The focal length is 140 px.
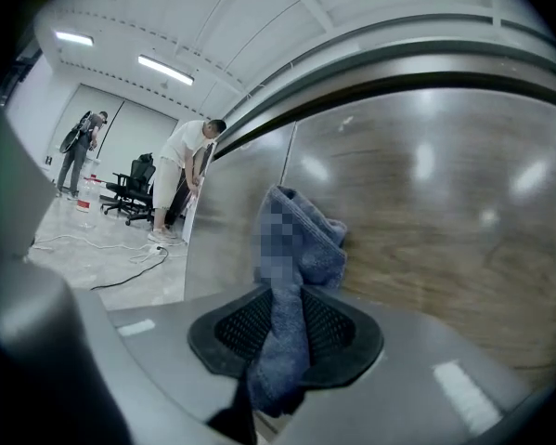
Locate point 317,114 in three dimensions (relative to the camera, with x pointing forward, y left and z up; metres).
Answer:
(0.133, -0.044, 0.126)

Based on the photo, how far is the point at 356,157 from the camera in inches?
3.72

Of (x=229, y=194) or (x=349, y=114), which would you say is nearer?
(x=349, y=114)

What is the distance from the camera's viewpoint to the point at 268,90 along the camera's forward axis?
1.509m

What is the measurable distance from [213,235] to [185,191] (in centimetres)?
246.5

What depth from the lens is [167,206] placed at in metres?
1.346

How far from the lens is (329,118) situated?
11.9 centimetres

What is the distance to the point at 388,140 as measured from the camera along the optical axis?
0.076 m

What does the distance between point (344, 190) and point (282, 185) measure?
0.073 meters

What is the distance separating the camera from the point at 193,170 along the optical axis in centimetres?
149.3

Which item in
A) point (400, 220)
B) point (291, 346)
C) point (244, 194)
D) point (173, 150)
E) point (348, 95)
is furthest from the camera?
point (173, 150)

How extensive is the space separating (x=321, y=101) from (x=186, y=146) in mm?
1674

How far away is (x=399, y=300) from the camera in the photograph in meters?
0.059

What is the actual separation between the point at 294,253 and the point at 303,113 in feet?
0.597

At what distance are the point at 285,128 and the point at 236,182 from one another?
0.125m

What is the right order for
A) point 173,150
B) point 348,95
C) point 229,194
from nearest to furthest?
1. point 348,95
2. point 229,194
3. point 173,150

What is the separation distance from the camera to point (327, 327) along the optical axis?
0.230ft

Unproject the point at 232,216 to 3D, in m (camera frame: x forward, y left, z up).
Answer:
(0.227, 0.075, 0.009)

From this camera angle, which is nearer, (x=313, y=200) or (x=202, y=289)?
(x=313, y=200)

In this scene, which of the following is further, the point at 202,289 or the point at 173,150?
the point at 173,150

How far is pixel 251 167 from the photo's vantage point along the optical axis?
0.216 meters

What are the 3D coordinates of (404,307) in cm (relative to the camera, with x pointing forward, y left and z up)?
(5.6, -7.3, -5.1)

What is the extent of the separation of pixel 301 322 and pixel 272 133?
0.239 m
